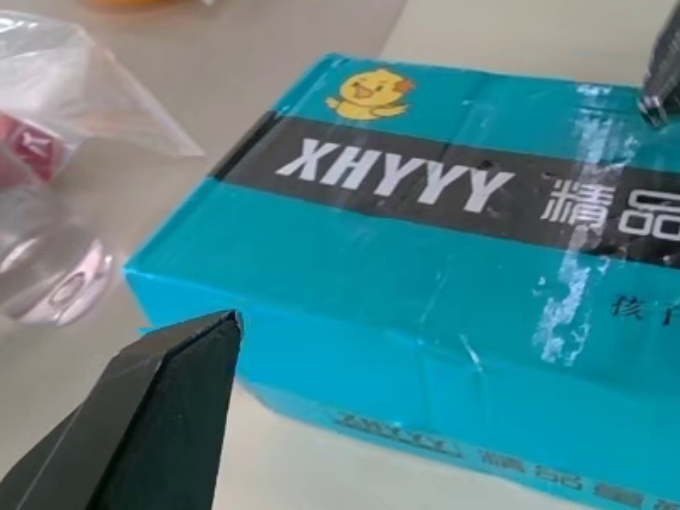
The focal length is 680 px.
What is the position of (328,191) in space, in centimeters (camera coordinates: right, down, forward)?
(-0.3, -1.9, 21.3)

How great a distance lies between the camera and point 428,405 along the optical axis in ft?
0.634

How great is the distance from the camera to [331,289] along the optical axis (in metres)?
0.187

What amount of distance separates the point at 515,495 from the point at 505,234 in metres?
0.102

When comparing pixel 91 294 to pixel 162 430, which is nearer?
pixel 162 430

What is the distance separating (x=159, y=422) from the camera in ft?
0.240

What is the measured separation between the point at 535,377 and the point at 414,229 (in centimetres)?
5.8

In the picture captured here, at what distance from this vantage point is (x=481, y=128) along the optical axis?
0.214 meters

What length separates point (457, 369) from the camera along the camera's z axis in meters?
0.169

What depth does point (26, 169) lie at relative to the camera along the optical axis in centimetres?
31.2

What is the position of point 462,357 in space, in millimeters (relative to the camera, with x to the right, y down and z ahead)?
(31, 26, 164)

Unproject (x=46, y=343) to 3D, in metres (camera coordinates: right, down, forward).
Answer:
(-0.147, 0.046, 0.352)

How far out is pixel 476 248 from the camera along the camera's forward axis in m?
0.182

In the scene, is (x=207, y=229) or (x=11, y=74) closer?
(x=207, y=229)

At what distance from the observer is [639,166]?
7.32 inches

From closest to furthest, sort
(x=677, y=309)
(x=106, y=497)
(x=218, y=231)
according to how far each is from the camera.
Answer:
(x=106, y=497)
(x=677, y=309)
(x=218, y=231)

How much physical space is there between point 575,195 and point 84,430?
0.152 metres

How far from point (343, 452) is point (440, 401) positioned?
8.5cm

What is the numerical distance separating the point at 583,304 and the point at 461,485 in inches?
4.13

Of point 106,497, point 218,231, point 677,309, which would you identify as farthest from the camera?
point 218,231

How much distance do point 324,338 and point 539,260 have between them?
0.207 feet

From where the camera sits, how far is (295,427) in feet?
0.901

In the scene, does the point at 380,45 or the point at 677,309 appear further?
the point at 380,45
